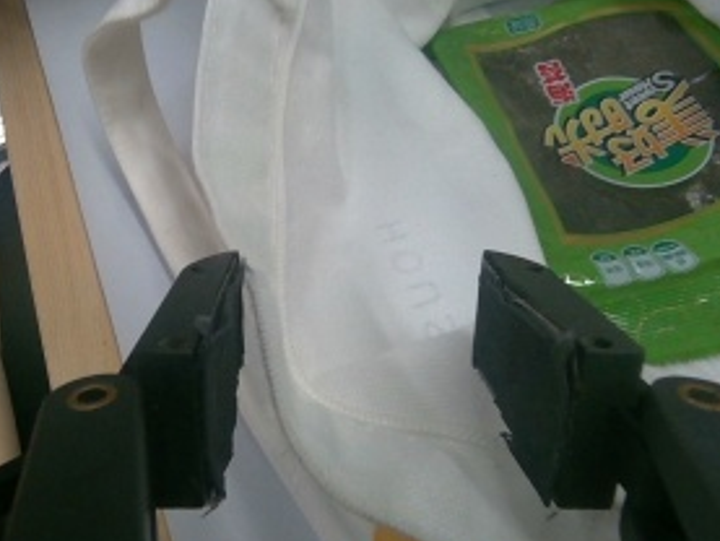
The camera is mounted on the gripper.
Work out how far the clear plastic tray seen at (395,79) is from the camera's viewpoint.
No clear plastic tray in view, so I can't say.
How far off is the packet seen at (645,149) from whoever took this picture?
The packet seen at (645,149) has a depth from the camera of 7.9 in.
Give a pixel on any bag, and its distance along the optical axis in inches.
(349,253), 6.5 in
